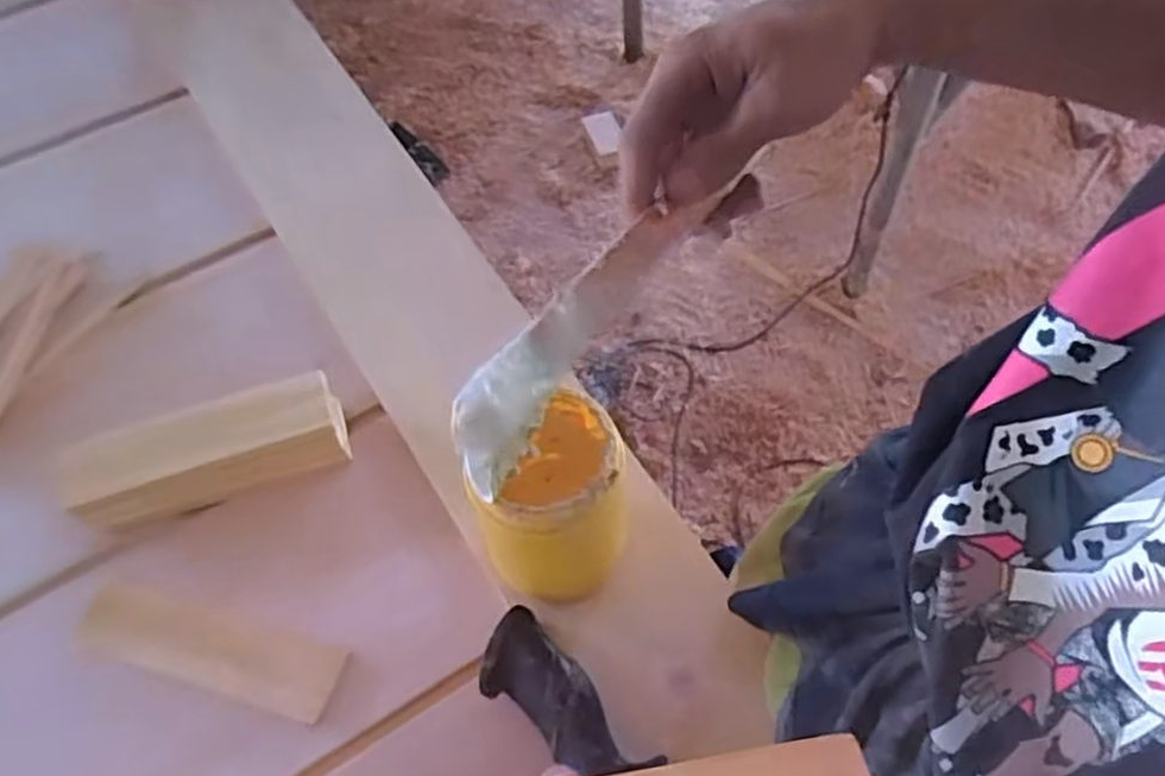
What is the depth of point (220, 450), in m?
0.605
